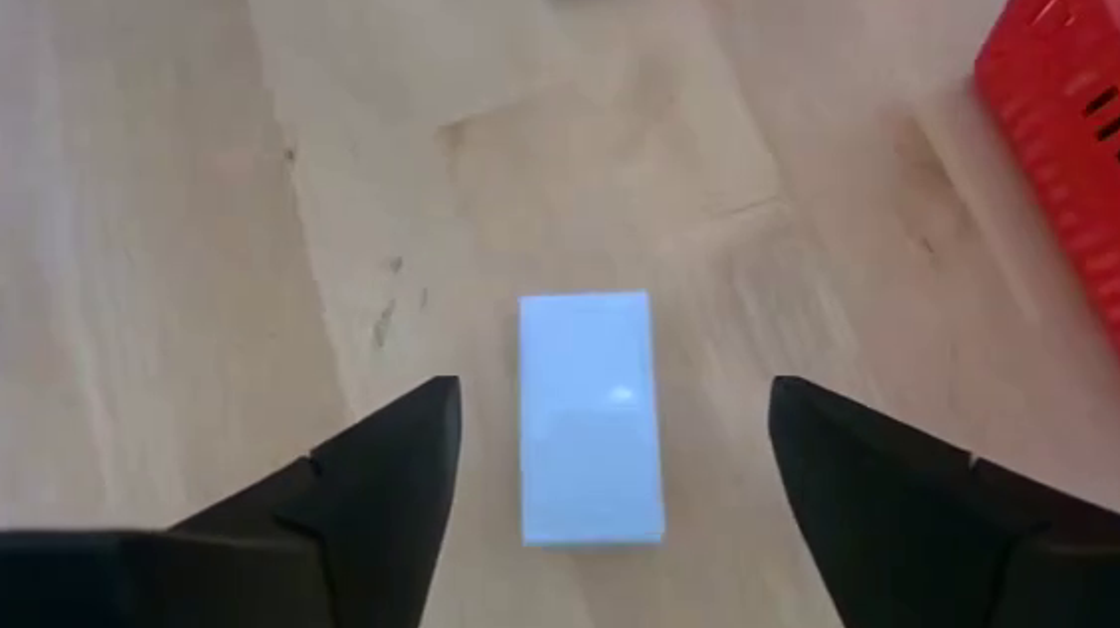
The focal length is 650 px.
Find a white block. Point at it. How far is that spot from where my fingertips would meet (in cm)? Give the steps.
Where the fingertips would meet: at (616, 400), depth ≈ 10.9 cm
White block: at (589, 418), depth ≈ 15.7 cm
Ahead = object depth − fingertip depth = 15.7 − 10.9 = 4.8 cm
Right of the fingertips ≈ -0.2 cm
Down from the fingertips ≈ 1.3 cm
Total distance = √(ahead² + right² + down²) = √(4.8² + (-0.2)² + 1.3²) = 5.0 cm
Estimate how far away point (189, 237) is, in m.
0.193
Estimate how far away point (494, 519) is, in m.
0.171
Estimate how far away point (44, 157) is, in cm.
20.0
